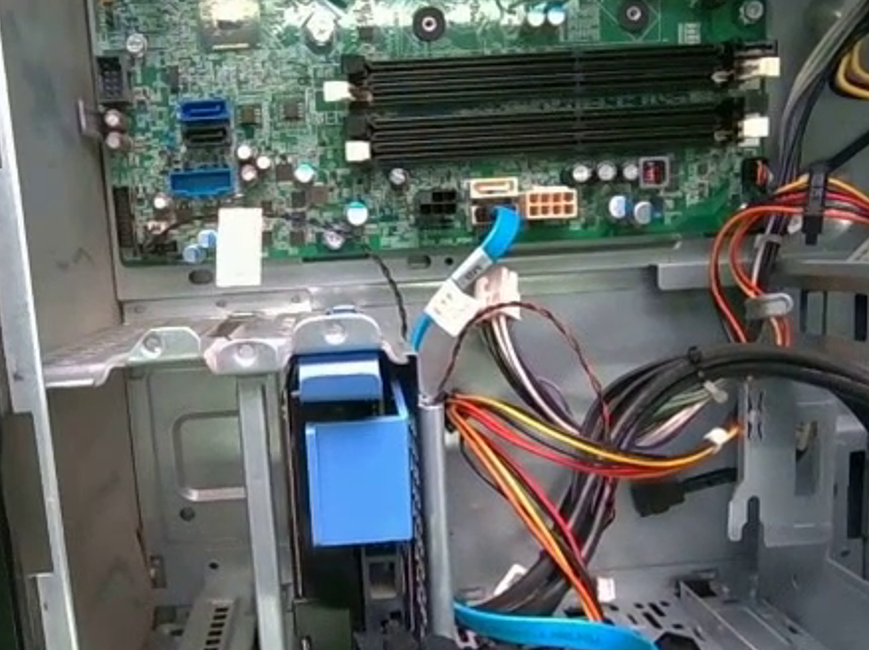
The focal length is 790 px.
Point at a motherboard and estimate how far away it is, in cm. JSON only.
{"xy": [370, 62], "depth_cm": 27.9}
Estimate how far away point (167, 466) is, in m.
0.318
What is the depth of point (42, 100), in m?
0.233
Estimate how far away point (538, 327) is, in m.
0.311
